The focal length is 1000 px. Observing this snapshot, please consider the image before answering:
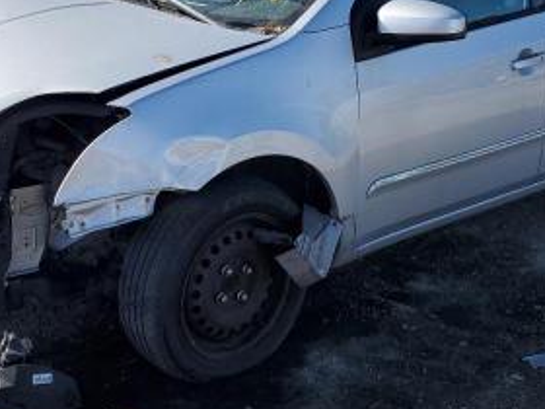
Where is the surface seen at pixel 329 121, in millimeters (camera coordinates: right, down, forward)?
(206, -298, 3576)

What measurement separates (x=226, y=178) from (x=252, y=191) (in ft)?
0.32

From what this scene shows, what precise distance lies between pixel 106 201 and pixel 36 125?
0.42 m

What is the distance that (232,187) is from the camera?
3.40 meters

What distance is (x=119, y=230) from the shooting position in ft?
11.1

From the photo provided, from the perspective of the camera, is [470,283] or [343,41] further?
[470,283]

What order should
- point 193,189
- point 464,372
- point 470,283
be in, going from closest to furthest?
point 193,189 → point 464,372 → point 470,283

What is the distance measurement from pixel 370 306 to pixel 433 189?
22.5 inches

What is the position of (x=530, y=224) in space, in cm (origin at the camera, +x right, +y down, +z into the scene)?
(134, 10, 526)

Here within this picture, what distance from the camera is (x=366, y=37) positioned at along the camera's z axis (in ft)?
12.1

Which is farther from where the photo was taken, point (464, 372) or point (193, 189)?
point (464, 372)

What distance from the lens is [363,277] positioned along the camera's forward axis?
4544mm

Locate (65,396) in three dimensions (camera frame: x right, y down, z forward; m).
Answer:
(-0.68, 0.63, 3.32)

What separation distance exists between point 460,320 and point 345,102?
1.14 metres

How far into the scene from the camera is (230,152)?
3.28 m

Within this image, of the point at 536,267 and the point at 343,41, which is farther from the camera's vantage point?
the point at 536,267

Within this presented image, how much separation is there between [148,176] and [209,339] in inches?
28.9

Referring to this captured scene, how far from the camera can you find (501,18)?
429cm

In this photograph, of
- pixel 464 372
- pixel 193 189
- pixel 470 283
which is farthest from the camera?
pixel 470 283

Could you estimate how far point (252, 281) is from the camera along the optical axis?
3620 millimetres

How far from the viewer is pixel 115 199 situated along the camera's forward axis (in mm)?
3100

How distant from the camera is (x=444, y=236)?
5.03 m

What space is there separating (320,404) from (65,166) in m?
1.21
